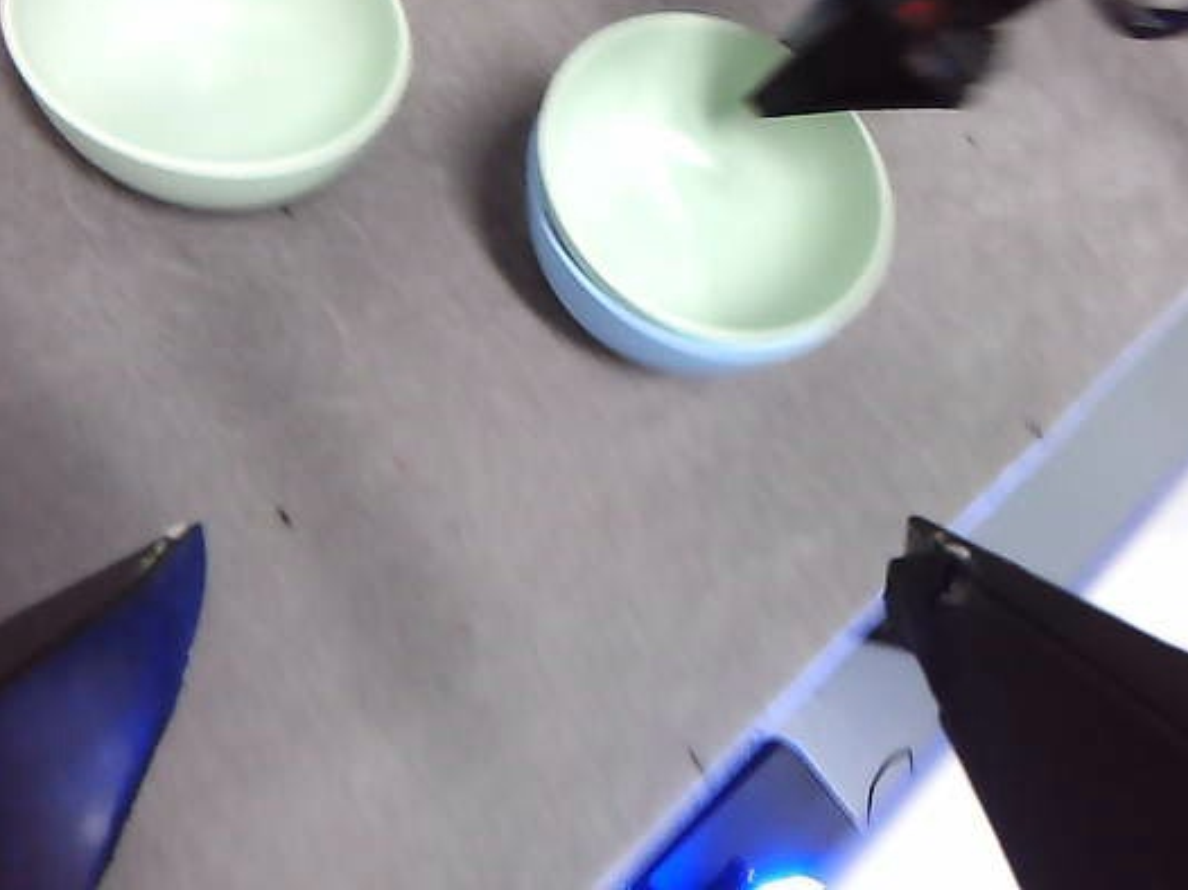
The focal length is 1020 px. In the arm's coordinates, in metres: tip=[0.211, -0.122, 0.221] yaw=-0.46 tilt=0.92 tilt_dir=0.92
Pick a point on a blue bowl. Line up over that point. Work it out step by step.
Blue bowl: pixel (631, 335)
Where the gripper would land: (386, 792)
Offset right in the picture ≈ 0.071 m
Offset up in the picture ≈ 0.148 m
Picture right, in the arm's axes = (cos(yaw), sin(yaw)) = (cos(-0.46), sin(-0.46)) = (0.896, -0.444)
Picture up, in the arm's axes = (-sin(yaw), cos(yaw)) = (0.444, 0.896)
Move = offset right × picture right + offset up × picture up = 0.071 × (0.896, -0.444) + 0.148 × (0.444, 0.896) = (0.129, 0.101) m
Goal = tip + move = (0.211, -0.122) + (0.129, 0.101) = (0.340, -0.021) m
Length of the move = √(0.129² + 0.101²) = 0.164 m
Lined up before the move (within 0.02 m)? 0.164 ≥ 0.02, so no
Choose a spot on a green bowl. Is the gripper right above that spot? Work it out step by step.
Green bowl: pixel (735, 224)
Where the gripper would land: (386, 792)
Offset right in the picture ≈ 0.128 m
Offset up in the picture ≈ 0.224 m
Picture right, in the arm's axes = (cos(yaw), sin(yaw)) = (cos(-0.46), sin(-0.46)) = (0.896, -0.444)
Picture up, in the arm's axes = (-sin(yaw), cos(yaw)) = (0.444, 0.896)
Move = offset right × picture right + offset up × picture up = 0.128 × (0.896, -0.444) + 0.224 × (0.444, 0.896) = (0.214, 0.144) m
Goal = tip + move = (0.211, -0.122) + (0.214, 0.144) = (0.425, 0.022) m
Length of the move = √(0.214² + 0.144²) = 0.258 m
Lined up (within 0.02 m)? 0.258 ≥ 0.02, so no
